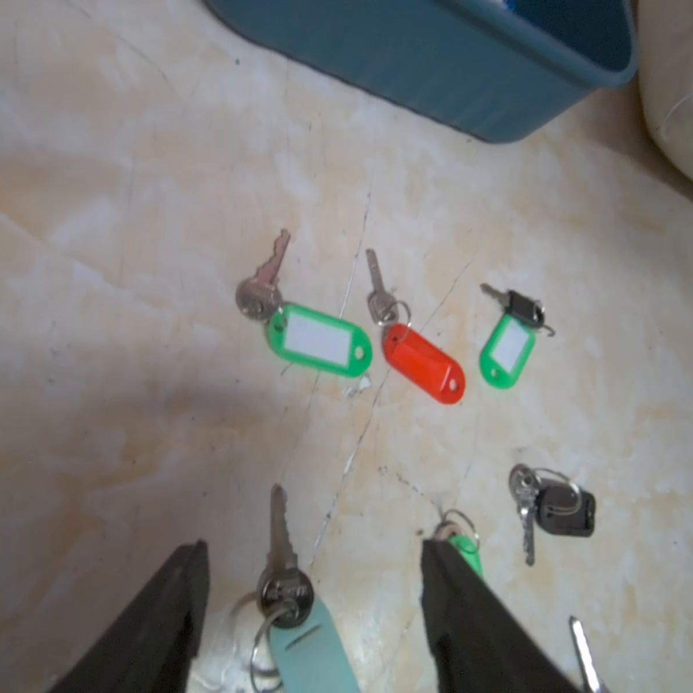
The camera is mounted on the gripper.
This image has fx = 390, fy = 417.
> In gripper-forward terms, how far away is the plastic tag at <316, 340> from the tips, in millimetres? No need to be exact.
Approx. 84 mm.
> How far ahead along the tool axis is the teal storage box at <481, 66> from the TCP, in millimetres? No need to be exact.
159 mm from the fingertips.
> what in-plane offset gets the end effector aligned with the plastic tag at <316, 340> in the wrist cam view
Report lengths in millimetres. No need to be exact.
Jog 2 mm to the right and 15 mm up.
> Is the teal storage box located on the left relative to the gripper in this image?
No.
